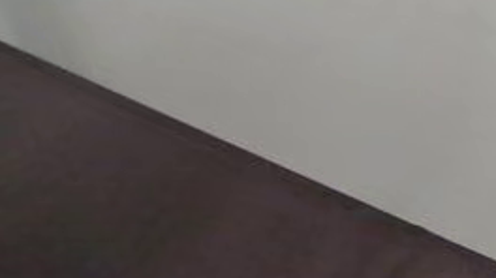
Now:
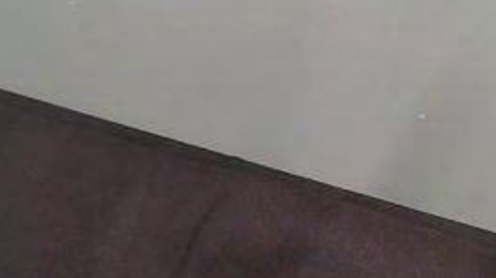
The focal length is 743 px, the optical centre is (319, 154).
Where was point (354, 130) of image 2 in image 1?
out of view
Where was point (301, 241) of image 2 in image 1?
out of view
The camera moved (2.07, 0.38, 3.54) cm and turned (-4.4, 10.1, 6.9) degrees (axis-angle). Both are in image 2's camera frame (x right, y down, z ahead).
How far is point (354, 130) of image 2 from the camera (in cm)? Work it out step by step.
Match in image 1: out of view, so can't triangulate
Estimated depth ≈ 62.1 cm
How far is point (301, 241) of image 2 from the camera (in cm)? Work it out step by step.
Match in image 1: out of view, so can't triangulate
Estimated depth ≈ 26.6 cm
